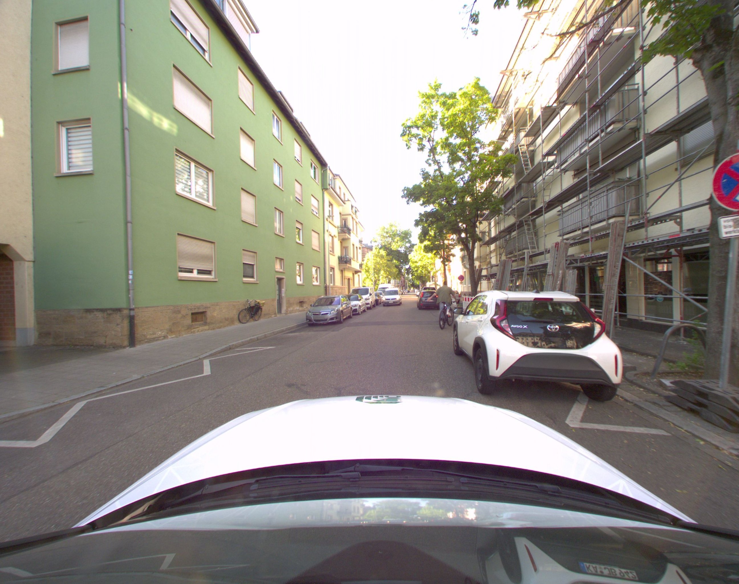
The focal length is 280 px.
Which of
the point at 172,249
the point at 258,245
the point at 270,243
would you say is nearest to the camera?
the point at 172,249

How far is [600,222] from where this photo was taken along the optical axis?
1029cm

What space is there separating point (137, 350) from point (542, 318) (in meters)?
9.78

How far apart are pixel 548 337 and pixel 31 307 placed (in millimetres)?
13190

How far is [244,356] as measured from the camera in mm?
7095

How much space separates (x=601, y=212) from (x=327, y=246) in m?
21.7

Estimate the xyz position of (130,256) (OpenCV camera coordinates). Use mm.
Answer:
(-7005, -950, 7928)

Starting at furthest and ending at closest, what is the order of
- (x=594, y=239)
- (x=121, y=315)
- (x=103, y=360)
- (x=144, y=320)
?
(x=594, y=239) > (x=144, y=320) > (x=121, y=315) > (x=103, y=360)

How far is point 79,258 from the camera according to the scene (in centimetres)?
806

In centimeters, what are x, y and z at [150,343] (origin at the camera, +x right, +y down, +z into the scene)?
(-682, 160, 840)

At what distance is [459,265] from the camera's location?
133 ft

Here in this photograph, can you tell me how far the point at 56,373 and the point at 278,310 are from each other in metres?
11.8

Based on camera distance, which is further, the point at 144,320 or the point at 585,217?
the point at 585,217

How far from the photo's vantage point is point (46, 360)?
6.50 metres

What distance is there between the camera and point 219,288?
11.8 m

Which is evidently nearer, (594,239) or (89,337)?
(89,337)

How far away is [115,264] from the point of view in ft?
26.0

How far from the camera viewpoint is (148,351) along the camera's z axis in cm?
761

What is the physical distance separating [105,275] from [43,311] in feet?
7.71

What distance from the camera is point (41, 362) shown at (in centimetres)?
638

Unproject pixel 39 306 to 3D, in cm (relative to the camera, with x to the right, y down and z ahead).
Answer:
(-1000, 46, 826)

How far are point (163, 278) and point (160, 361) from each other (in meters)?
3.55

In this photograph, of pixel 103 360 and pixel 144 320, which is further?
pixel 144 320
